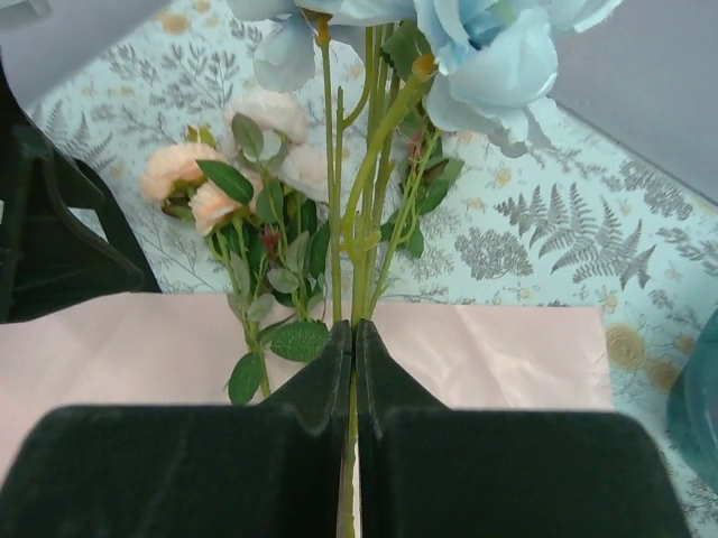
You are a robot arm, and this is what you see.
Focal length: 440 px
Input: What depth does the camera see the spot at column 45, row 166 at?
a: 382 mm b: 186 mm
Output: b
Input: Please report the distance between the lens and the spot at column 190, row 352.
a: 229 mm b: 378 mm c: 626 mm d: 1036 mm
Output: b
Input: The spot at column 274, row 262 closer than 200 mm to the lens?
a: Yes b: No
Output: b
Input: Find the distance between the spot at column 145, row 111 and the camera.
a: 134 mm b: 455 mm c: 837 mm d: 247 mm
Output: b
Input: Tell me the distance from the camera to the spot at column 220, row 71.
a: 925 mm b: 124 mm c: 473 mm d: 242 mm
Output: c
Input: Find the distance between the spot at column 45, row 166 and the spot at column 190, row 352.
a: 30 mm b: 223 mm c: 58 mm d: 114 mm
Output: b
